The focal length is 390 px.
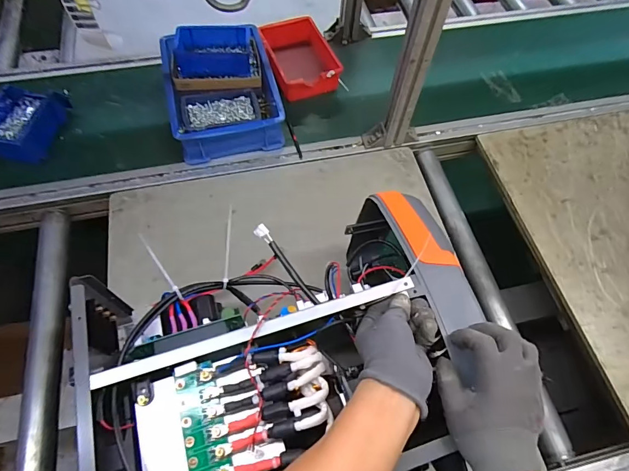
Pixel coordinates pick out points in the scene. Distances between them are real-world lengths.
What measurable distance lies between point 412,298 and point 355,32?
2.511 ft

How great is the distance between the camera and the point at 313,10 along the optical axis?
3.454ft

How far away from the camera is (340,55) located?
0.955 meters

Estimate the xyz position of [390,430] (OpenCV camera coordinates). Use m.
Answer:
(0.064, 0.164, 0.327)

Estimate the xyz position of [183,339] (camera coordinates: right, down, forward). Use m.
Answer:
(-0.149, 0.118, 0.443)

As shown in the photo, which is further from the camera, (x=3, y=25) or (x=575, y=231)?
(x=3, y=25)

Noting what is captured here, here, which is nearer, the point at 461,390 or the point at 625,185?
the point at 461,390

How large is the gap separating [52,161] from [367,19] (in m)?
0.831

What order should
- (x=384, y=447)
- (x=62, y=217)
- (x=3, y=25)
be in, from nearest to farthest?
1. (x=384, y=447)
2. (x=62, y=217)
3. (x=3, y=25)

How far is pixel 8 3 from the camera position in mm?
995

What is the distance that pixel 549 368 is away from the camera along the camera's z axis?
85.6cm

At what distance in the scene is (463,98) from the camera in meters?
0.911

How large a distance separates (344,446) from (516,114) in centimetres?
84.4

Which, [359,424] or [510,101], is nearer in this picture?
[359,424]

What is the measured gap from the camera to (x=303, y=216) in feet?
2.487

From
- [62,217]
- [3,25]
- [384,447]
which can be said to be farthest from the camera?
[3,25]

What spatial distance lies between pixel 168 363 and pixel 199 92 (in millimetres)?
570

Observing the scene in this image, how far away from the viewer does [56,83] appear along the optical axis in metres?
0.838

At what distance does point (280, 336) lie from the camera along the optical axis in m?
0.478

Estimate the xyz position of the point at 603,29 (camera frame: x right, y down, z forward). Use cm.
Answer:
(78.4, -55.8, 105.9)

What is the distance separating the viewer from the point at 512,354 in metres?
0.373

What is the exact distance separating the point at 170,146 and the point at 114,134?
124 millimetres

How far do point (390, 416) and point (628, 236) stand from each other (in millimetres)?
690
